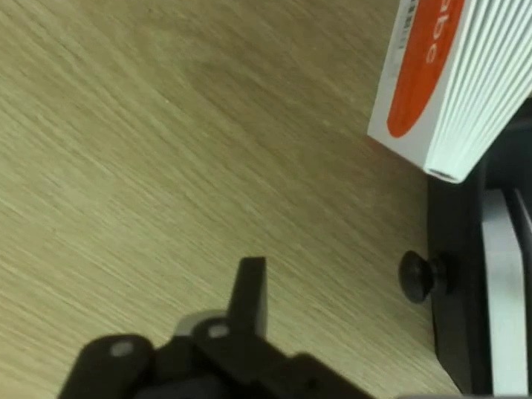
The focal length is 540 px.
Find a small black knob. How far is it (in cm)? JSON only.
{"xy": [420, 271], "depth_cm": 24.4}
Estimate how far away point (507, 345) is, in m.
0.20
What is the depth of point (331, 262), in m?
0.28
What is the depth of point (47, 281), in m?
0.27
